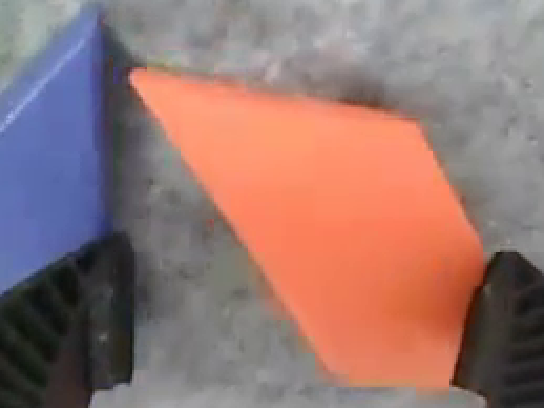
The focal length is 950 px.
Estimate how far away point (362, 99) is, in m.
0.121
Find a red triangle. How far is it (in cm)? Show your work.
Position in the image: (337, 196)
Edge pixels: (253, 254), (423, 137)
Span in the image = √((423 - 253)² + (254 - 137)²) = 206 px
True span ≈ 2.6 cm
Depth = focal length × true span / span in the image = 950 × 2.6 / 206 = 12.0 cm
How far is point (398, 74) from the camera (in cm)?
11.9
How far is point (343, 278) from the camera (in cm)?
12.3
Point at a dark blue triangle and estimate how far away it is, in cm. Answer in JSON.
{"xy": [15, 196], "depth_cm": 12.3}
